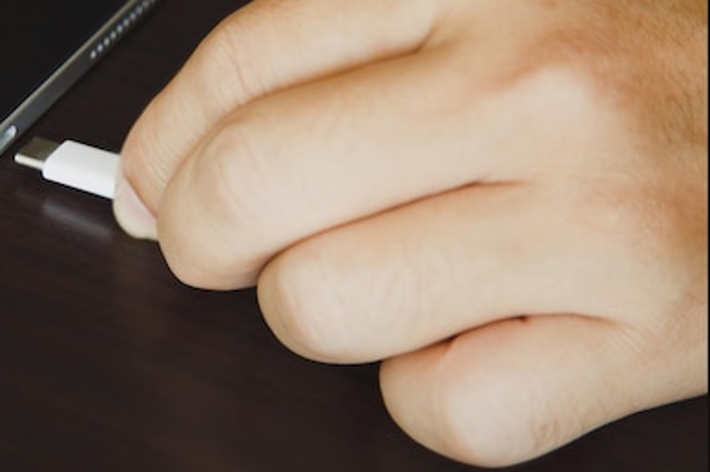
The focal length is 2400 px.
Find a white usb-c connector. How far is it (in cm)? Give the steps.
Pixel: (73, 164)
Edge pixels: (20, 150), (117, 177)
Size in pixels = sqrt((117 - 20)**2 + (177 - 150)**2) = 101 px
True size ~ 2.1 cm
Distance from the camera = focal length * true size / size in pixels = 2400 * 2.1 / 101 = 49.9 cm
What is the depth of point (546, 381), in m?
0.444
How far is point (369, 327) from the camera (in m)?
0.451
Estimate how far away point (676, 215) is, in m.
0.437
